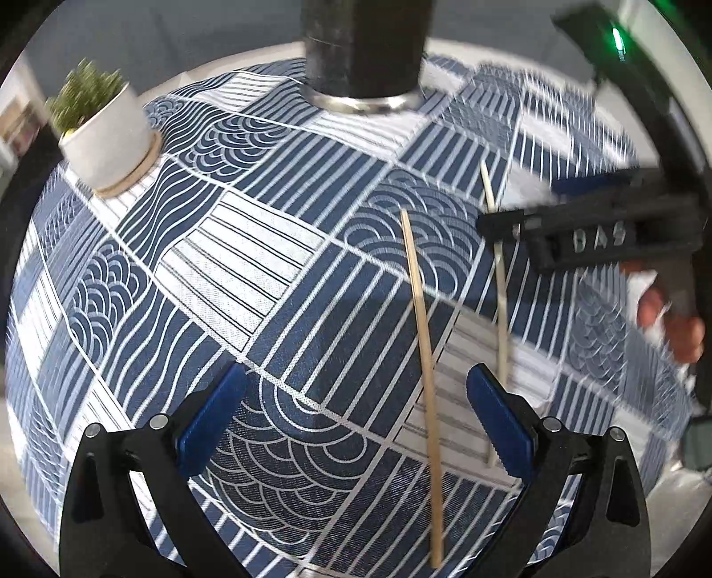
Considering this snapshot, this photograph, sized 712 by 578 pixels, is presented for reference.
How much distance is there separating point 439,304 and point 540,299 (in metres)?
0.068

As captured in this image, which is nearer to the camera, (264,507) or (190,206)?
(264,507)

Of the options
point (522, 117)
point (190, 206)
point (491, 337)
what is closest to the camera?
point (491, 337)

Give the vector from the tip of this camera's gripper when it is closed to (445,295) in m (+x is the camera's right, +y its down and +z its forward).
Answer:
(0.046, -0.032, 0.001)

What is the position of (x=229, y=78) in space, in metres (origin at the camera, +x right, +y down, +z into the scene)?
(-0.141, -0.238, 0.216)

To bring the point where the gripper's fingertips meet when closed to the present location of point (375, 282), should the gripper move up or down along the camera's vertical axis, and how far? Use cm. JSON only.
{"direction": "up", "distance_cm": 3.8}

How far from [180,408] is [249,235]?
0.096 meters

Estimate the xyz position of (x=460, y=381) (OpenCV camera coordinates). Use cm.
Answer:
(4.9, 4.3, 11.6)

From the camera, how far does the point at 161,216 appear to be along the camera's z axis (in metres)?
0.141

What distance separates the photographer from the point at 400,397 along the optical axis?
0.112 m

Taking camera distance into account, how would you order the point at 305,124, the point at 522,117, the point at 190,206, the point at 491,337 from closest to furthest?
the point at 491,337 < the point at 190,206 < the point at 305,124 < the point at 522,117

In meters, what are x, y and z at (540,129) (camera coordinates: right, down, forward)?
(0.206, -0.178, 0.213)

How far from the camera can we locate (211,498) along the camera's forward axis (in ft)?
0.282

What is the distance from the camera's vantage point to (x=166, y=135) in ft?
0.569

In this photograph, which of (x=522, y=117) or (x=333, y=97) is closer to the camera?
(x=333, y=97)

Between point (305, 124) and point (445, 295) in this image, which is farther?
point (305, 124)

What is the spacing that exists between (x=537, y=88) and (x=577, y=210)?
0.402 metres

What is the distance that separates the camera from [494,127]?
0.199m

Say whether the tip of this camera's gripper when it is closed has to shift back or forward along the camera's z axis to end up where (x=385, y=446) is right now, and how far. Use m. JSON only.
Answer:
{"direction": "back", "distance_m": 0.027}

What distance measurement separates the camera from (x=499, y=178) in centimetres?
17.0

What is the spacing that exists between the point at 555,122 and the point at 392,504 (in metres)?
0.411

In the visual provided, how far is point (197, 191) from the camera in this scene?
0.149 m

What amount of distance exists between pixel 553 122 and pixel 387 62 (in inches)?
9.51

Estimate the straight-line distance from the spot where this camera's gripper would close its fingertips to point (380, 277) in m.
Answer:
0.043

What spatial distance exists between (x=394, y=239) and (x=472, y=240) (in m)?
0.046

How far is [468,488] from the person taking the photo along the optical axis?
95 millimetres

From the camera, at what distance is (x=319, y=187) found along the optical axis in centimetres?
15.3
